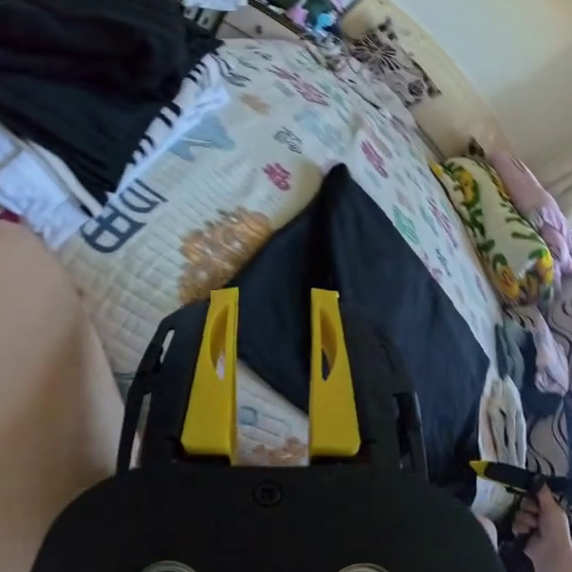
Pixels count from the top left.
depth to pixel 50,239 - 0.162 metres
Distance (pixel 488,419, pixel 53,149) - 0.891 metres
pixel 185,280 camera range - 0.219 metres
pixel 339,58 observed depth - 1.087 metres
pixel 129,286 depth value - 0.192 metres
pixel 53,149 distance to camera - 0.136 metres
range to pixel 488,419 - 0.507 metres
